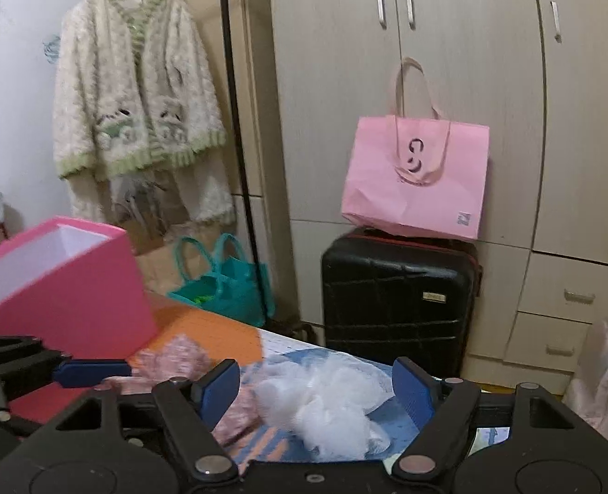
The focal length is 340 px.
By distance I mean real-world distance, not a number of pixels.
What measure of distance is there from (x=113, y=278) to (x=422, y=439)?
0.272 m

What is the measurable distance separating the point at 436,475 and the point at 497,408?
4.1 cm

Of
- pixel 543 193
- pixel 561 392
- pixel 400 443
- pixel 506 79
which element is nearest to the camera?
pixel 400 443

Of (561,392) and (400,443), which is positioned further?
(561,392)

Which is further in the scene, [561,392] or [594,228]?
[561,392]

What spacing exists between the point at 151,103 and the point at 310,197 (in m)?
0.582

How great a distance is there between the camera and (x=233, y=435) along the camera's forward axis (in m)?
0.192

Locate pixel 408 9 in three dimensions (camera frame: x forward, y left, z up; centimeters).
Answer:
(67.3, -24.5, 59.1)

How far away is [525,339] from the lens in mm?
843

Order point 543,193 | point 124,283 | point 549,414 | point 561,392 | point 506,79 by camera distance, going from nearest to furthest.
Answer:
point 549,414, point 124,283, point 506,79, point 543,193, point 561,392

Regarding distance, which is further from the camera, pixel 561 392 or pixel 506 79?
pixel 561 392

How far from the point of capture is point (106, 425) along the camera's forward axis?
0.193 feet

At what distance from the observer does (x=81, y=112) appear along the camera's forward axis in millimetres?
764

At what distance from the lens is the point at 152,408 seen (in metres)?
0.080

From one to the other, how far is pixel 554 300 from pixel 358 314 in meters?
0.566

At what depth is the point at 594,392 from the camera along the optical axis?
61.6 cm

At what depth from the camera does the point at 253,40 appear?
102.7 cm

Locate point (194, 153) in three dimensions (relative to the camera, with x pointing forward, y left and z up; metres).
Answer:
(1.100, 0.366, 0.321)

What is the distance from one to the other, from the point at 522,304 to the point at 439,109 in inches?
22.41

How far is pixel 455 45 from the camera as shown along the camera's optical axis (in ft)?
2.171

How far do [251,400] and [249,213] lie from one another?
2.213 ft

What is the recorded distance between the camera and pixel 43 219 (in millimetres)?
1220

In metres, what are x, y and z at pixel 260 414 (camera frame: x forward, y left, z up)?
(0.202, 0.029, -0.107)
